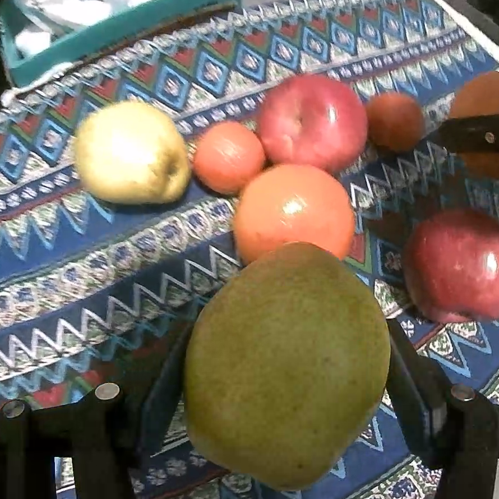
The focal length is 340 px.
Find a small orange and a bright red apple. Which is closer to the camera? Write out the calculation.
Small orange: at (295, 203), depth ≈ 17.0 cm
Bright red apple: at (311, 119), depth ≈ 19.3 cm
Depths: 17.0 < 19.3
Closer: small orange
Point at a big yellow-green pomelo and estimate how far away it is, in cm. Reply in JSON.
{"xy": [289, 352], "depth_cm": 7.7}
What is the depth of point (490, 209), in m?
0.246
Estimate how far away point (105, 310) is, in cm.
18.2
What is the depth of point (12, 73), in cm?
28.0
